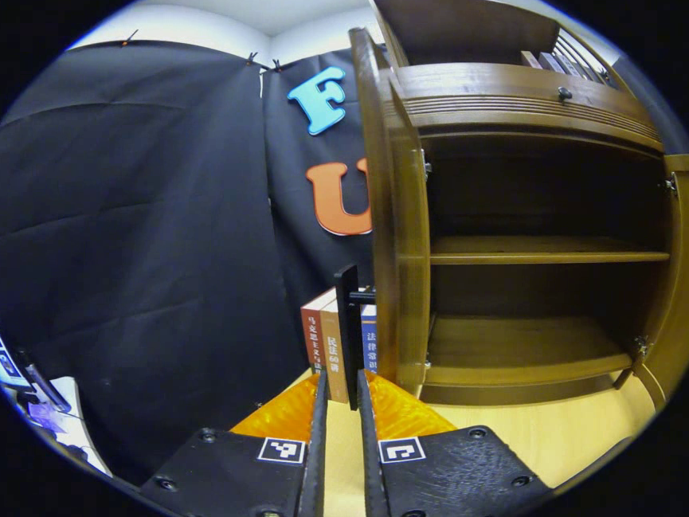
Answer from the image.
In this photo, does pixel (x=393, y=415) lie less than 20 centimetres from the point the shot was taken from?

yes

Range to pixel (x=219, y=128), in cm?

62.6 centimetres

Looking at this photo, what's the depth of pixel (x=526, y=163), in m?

0.461 metres

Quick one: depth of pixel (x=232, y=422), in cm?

69.3 centimetres

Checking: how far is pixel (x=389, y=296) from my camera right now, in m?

0.137 metres

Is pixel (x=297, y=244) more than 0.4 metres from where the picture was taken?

yes

